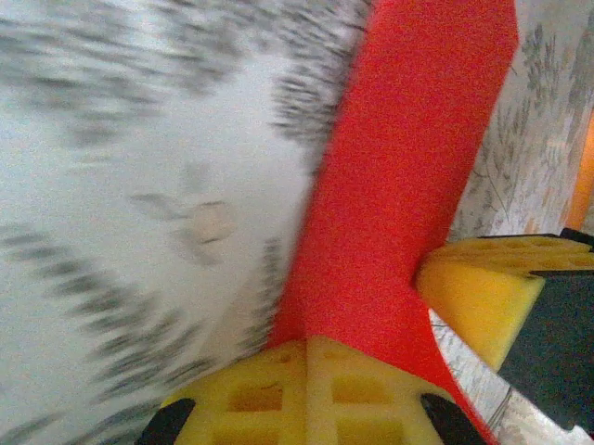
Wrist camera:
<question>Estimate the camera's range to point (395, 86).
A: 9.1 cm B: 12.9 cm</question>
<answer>A</answer>
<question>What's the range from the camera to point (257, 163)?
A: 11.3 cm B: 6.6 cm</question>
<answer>B</answer>
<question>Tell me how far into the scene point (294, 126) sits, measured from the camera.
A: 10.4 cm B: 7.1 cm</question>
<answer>B</answer>
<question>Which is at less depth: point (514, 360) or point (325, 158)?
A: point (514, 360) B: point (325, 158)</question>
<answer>B</answer>
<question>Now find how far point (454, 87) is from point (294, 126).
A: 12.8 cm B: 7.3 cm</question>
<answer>B</answer>
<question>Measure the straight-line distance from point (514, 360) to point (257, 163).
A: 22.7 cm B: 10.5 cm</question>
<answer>B</answer>
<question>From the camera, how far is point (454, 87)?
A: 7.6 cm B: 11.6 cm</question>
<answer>B</answer>
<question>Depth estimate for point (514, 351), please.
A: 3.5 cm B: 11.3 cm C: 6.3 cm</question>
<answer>B</answer>
